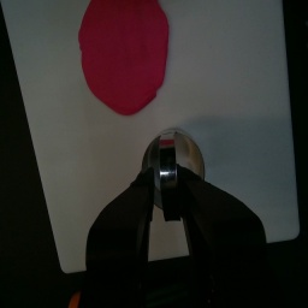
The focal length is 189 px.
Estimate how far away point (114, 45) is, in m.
0.198
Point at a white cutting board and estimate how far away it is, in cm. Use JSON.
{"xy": [247, 72], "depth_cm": 18.7}
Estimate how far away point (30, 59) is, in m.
0.217
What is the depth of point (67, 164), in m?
0.225
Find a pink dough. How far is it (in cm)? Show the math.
Position in the image: (125, 54)
Edges: (82, 57), (166, 57)
Apparent span = 166 - 82 = 84 px
Physical span ≈ 9.2 cm
Depth = focal length · physical span / apparent span = 189 · 9.2 / 84 = 20.7 cm
